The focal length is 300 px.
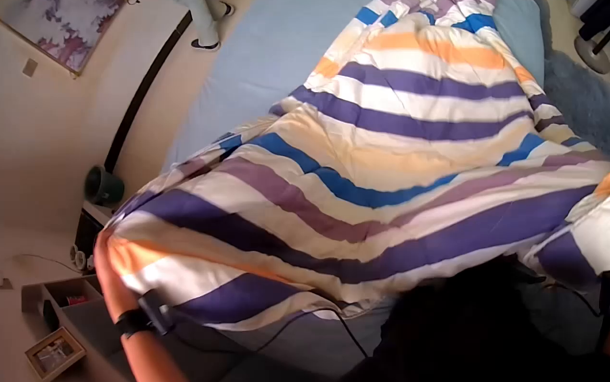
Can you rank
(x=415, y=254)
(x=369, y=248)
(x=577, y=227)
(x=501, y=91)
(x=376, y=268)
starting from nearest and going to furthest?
1. (x=577, y=227)
2. (x=415, y=254)
3. (x=376, y=268)
4. (x=369, y=248)
5. (x=501, y=91)

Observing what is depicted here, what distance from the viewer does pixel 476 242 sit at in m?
0.44

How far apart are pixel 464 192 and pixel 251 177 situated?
0.50 meters

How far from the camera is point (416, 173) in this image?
884 millimetres

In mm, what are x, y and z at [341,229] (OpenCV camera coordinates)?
(103, 108, 828)

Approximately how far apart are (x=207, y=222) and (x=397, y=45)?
0.84m

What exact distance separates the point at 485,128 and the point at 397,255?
1.882 feet

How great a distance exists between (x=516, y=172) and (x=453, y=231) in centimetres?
20.3

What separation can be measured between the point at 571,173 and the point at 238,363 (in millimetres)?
979

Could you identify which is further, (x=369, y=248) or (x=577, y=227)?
(x=369, y=248)

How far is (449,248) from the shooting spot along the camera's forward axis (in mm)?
493

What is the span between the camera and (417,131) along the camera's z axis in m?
0.95

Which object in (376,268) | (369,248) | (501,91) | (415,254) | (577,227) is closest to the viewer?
(577,227)

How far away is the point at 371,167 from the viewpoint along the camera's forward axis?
943mm

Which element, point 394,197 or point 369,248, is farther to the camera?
point 394,197

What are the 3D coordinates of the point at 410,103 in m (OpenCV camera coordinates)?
(0.345, -0.303, 0.925)

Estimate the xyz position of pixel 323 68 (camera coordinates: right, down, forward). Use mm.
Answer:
(54, -468, 1065)

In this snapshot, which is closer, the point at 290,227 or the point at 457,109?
the point at 290,227

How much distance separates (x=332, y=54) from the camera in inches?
42.39

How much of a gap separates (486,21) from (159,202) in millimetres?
1288

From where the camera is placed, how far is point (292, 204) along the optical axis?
767 mm

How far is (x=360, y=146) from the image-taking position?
3.240 ft

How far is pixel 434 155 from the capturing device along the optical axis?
899 millimetres
